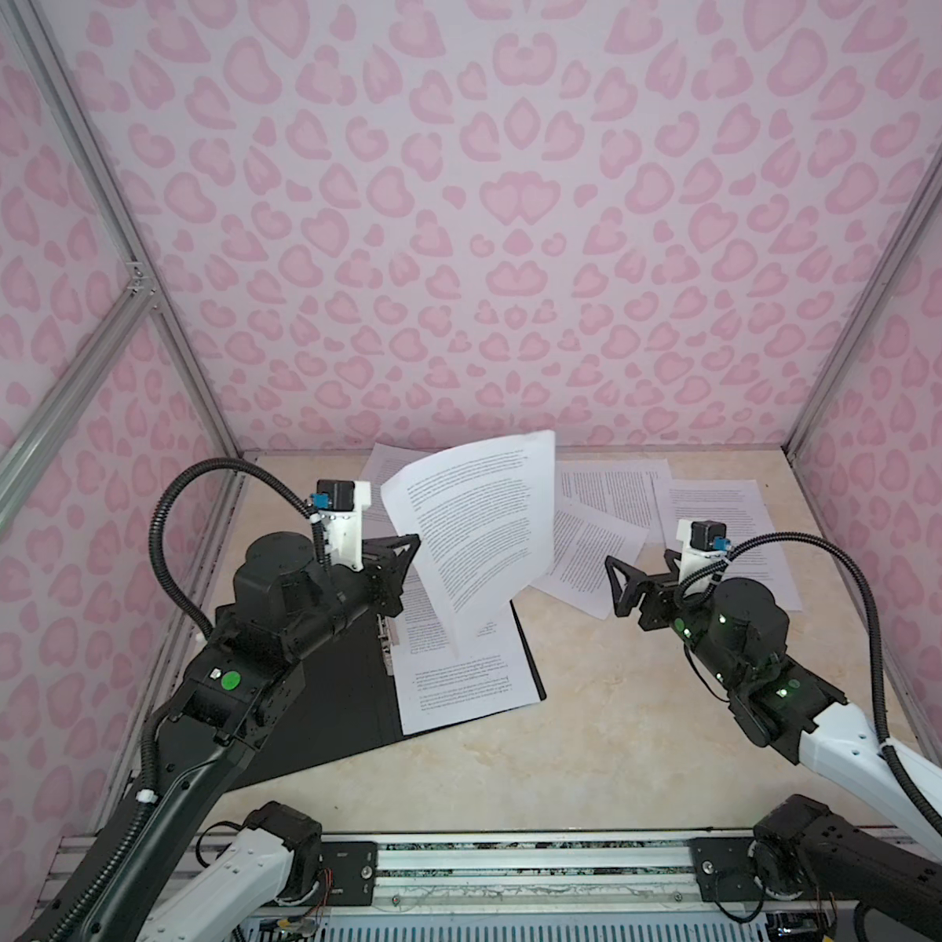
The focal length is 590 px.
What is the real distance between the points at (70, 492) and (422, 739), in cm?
60.3
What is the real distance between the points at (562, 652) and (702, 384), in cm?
60.0
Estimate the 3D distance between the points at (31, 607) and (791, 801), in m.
0.959
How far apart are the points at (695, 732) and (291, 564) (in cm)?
66.8
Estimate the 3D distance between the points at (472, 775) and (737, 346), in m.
0.866
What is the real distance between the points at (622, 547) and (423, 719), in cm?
46.4
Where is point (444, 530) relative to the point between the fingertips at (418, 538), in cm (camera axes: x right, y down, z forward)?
2.9, -0.9, 2.9
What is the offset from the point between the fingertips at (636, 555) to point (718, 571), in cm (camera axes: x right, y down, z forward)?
5.6, 0.6, -13.5
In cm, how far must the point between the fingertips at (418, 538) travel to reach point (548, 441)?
18.7
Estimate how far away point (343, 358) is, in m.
1.097
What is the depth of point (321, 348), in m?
1.079
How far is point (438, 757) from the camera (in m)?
0.851
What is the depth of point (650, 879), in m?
0.746
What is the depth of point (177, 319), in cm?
101.3
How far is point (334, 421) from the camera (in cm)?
121.2
